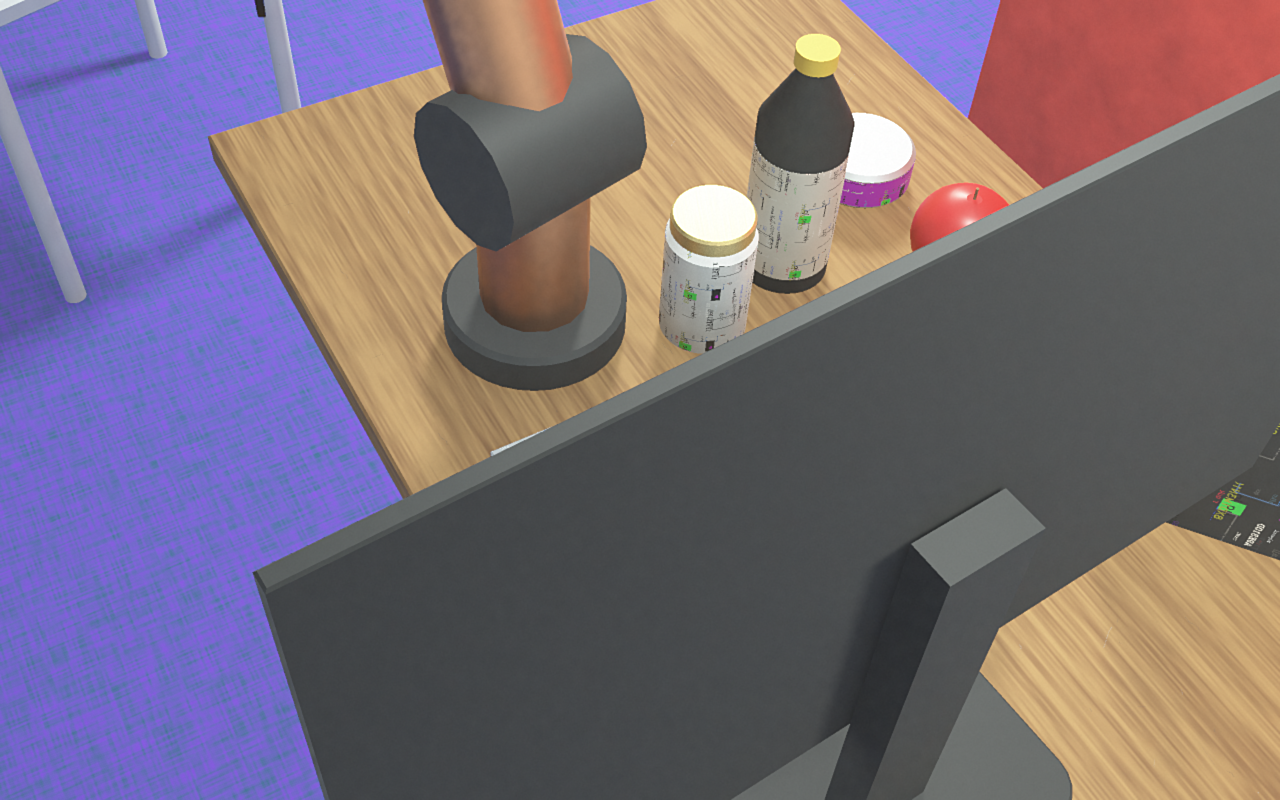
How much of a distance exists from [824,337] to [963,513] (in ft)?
0.67

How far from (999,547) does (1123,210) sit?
0.544 ft

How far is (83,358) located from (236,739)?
61.1 cm

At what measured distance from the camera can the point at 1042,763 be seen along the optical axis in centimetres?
82.8

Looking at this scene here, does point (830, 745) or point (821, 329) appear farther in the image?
point (830, 745)

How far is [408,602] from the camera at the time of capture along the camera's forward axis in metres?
0.40

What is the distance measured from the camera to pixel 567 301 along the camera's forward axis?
984 mm

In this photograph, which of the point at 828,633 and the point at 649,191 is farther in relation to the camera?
the point at 649,191

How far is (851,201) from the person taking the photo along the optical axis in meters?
1.13

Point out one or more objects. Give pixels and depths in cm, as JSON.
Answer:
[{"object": "jar", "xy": [707, 268], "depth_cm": 96.0}]

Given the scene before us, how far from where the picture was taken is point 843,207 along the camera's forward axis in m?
1.14

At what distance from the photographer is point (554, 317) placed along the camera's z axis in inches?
38.92

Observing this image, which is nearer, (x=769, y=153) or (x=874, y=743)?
(x=874, y=743)

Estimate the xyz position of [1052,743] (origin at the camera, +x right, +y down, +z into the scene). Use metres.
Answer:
(0.248, 0.207, 0.848)

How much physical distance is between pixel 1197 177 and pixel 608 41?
82.7 cm

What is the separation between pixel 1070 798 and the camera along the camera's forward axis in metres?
0.82

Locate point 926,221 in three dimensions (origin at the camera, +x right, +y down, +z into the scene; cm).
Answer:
(21.4, -13.3, 105.2)

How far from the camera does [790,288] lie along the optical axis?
1073mm
